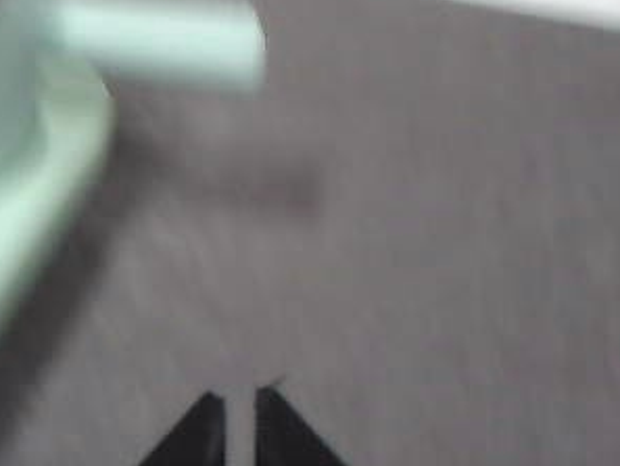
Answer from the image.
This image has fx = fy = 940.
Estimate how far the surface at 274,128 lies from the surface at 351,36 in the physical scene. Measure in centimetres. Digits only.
14.2

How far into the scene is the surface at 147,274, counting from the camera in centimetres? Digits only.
40.5

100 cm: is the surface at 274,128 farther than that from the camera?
No

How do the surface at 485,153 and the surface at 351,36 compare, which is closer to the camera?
surface at 485,153

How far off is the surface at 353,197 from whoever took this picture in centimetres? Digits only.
48.0

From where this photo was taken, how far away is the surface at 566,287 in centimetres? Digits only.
45.3

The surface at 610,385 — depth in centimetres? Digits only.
40.5

